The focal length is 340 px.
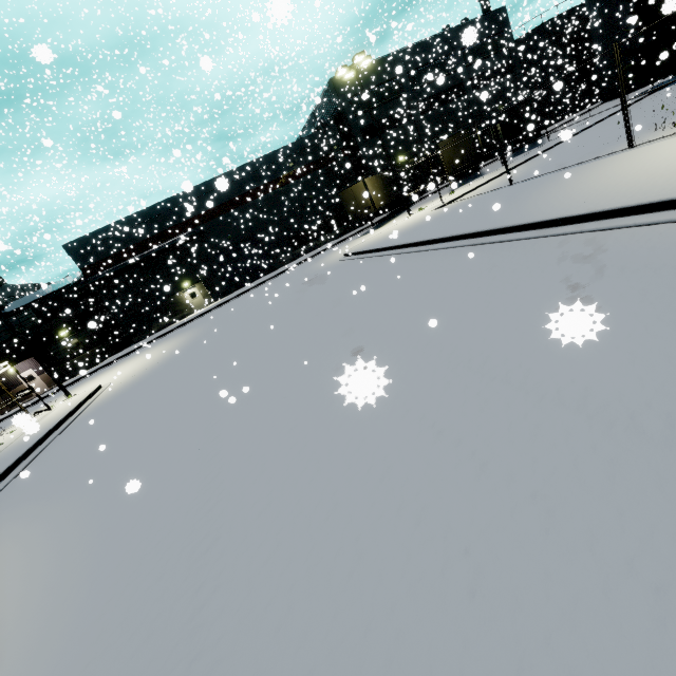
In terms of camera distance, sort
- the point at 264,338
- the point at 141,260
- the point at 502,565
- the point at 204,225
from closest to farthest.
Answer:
the point at 502,565
the point at 264,338
the point at 141,260
the point at 204,225

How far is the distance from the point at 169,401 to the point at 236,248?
3030 cm

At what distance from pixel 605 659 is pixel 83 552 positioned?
5763 mm

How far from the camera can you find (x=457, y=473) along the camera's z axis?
2.98 metres

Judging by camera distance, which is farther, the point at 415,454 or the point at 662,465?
the point at 415,454

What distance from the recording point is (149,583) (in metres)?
3.50

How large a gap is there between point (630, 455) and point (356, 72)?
25893 mm

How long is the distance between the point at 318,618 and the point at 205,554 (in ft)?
5.51

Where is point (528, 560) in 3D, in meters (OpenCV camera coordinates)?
(1.22, 1.42, 2.16)

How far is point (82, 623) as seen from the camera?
11.2 feet

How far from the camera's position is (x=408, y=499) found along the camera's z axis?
2.98 m

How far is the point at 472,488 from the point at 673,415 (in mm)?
1606

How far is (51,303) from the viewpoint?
3192 centimetres

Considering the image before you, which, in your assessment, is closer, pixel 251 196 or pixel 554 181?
pixel 554 181

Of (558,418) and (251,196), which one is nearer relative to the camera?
(558,418)

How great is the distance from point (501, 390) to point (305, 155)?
1561 inches

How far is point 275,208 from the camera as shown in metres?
37.1

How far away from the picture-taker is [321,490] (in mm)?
3578

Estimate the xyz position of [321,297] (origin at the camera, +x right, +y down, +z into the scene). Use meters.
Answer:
(-0.64, -1.58, 13.12)

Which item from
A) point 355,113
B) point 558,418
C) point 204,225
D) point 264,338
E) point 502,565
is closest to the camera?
point 502,565

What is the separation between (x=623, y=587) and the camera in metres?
1.84

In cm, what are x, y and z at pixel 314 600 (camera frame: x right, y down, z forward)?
(-18, 199, 256)

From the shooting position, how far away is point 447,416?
12.2ft
